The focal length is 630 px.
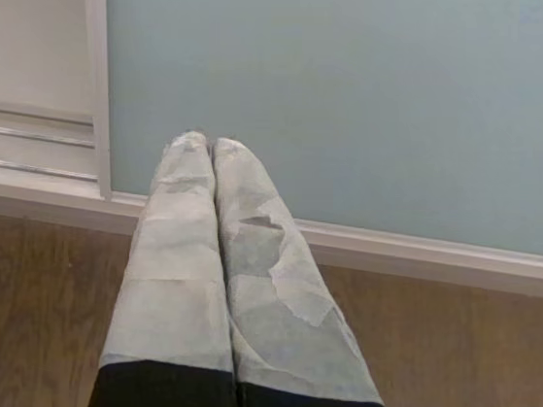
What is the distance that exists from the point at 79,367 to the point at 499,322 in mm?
514

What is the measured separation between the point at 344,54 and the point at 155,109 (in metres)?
0.162

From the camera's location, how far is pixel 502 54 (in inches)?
17.29

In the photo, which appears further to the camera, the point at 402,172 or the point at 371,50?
the point at 402,172

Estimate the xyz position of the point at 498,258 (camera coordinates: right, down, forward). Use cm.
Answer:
(24.8, 6.2, 75.8)

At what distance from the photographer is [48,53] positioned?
2.417 feet

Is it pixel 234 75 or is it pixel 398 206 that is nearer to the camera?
pixel 234 75

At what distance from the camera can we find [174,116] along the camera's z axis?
1.697ft

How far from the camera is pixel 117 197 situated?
2.243ft

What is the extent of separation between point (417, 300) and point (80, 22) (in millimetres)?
547

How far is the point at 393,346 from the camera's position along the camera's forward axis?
0.787 metres

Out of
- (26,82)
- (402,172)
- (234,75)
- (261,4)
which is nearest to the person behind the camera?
(261,4)

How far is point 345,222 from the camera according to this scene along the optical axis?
0.709m

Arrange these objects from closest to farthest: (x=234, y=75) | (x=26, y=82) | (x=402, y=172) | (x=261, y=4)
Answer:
(x=261, y=4)
(x=234, y=75)
(x=402, y=172)
(x=26, y=82)

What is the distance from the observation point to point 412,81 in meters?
0.466

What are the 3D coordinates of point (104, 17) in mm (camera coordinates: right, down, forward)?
(-112, -125, 403)

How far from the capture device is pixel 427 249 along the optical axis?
744 mm

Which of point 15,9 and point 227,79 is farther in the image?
point 15,9

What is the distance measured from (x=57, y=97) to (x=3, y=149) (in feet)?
0.300

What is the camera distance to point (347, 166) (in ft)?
1.929

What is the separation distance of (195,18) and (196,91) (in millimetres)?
87

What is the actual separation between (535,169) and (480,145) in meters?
0.067

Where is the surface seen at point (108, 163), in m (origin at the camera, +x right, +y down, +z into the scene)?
(-0.164, -0.040, 0.606)
